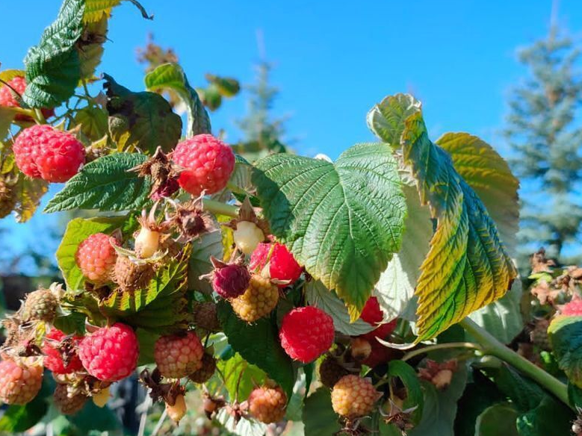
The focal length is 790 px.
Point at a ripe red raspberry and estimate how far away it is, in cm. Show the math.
Position in the image: (48, 153)
Edges: (13, 144), (82, 163)
Apparent span = √((82 - 13)² + (163 - 144)²) = 72 px
Physical span ≈ 2.2 cm
Depth = focal length × physical span / apparent span = 790 × 2.2 / 72 = 24.1 cm
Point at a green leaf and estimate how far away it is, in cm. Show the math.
Position in the image: (457, 225)
Edges: (402, 93), (474, 310)
Apparent span = √((474 - 402)² + (310 - 93)²) = 229 px
Physical span ≈ 6.3 cm
Depth = focal length × physical span / apparent span = 790 × 6.3 / 229 = 21.7 cm
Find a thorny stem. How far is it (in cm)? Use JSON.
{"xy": [562, 395], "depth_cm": 28.1}
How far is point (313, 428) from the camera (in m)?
0.30
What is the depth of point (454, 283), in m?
0.22
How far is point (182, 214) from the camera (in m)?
0.22
